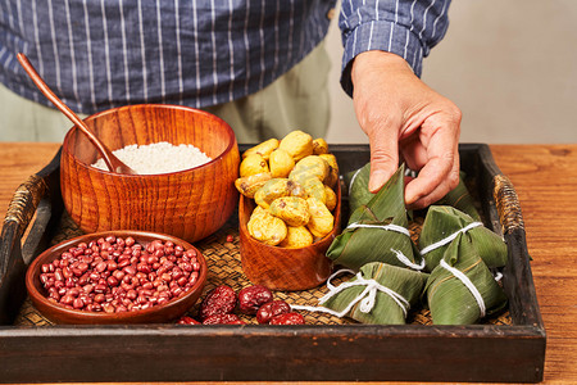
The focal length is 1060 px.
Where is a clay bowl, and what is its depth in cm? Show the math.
Location: (103, 317)
Endpoints: (26, 286), (204, 285)
Size in the image = √((204 - 26)² + (286 - 285)²) = 178 px
Physical size ≈ 13.9 cm
Distance = focal length × physical size / size in the image = 1060 × 13.9 / 178 = 82.8 cm
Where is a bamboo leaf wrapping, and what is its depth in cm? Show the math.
Location: (382, 299)
Endpoints: (325, 306), (426, 280)
Size in the image = √((426 - 325)² + (306 - 280)²) = 104 px
Physical size ≈ 8.5 cm
Distance = focal length × physical size / size in the image = 1060 × 8.5 / 104 = 86.6 cm
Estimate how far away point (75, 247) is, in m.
0.899
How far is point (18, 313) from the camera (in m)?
0.863
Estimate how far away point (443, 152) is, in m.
0.948
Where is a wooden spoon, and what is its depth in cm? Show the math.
Location: (75, 119)
Endpoints: (18, 54), (128, 173)
Size in the image = √((128 - 18)² + (173 - 54)²) = 162 px
Physical size ≈ 14.9 cm
Distance = focal length × physical size / size in the image = 1060 × 14.9 / 162 = 97.5 cm
